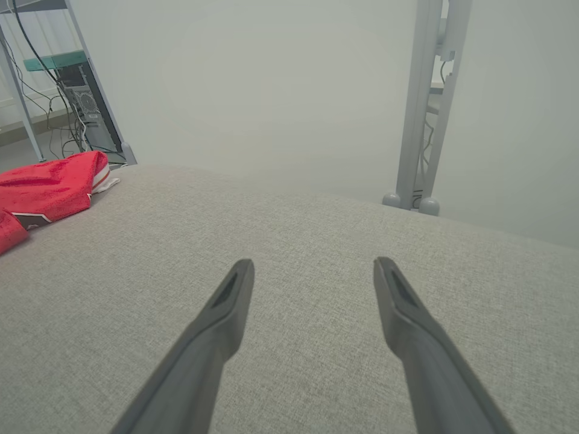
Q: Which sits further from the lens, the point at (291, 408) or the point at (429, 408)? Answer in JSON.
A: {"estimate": "point at (291, 408)"}
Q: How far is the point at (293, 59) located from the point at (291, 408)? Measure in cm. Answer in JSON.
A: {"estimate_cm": 62.9}
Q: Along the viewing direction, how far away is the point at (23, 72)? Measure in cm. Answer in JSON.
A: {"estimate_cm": 176.5}
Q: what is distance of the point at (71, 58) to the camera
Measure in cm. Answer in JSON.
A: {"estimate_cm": 144.8}
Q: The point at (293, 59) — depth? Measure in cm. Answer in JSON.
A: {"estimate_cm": 62.4}
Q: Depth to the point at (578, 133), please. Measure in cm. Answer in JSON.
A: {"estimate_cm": 41.7}
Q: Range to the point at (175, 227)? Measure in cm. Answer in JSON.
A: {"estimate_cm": 34.4}
